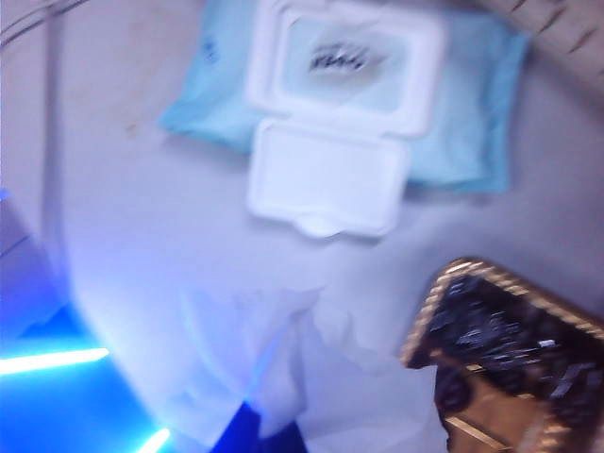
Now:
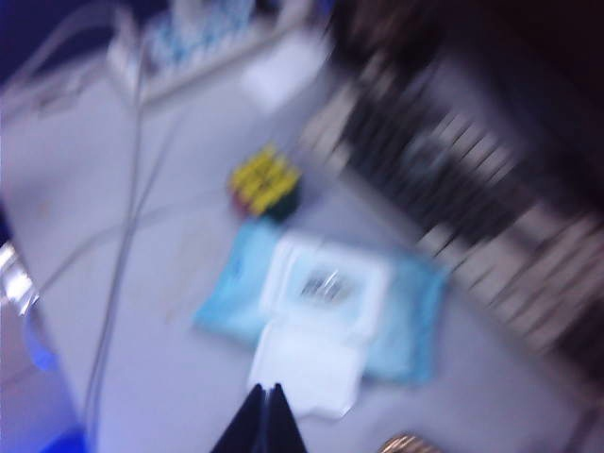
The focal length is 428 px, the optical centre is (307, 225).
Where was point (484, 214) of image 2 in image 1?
out of view
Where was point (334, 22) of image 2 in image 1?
out of view
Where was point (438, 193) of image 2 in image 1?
out of view
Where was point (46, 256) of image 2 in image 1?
out of view
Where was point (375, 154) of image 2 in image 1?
out of view
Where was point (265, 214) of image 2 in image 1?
out of view
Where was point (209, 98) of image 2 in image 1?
out of view
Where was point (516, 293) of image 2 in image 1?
out of view
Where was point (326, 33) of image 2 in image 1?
out of view
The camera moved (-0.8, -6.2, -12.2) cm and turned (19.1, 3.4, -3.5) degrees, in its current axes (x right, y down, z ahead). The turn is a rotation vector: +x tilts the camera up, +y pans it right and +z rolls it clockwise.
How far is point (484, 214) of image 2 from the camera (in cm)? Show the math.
In image 1: out of view, so can't triangulate
Depth ≈ 45.9 cm
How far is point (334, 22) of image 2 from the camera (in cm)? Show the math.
In image 1: out of view, so can't triangulate
Depth ≈ 56.9 cm
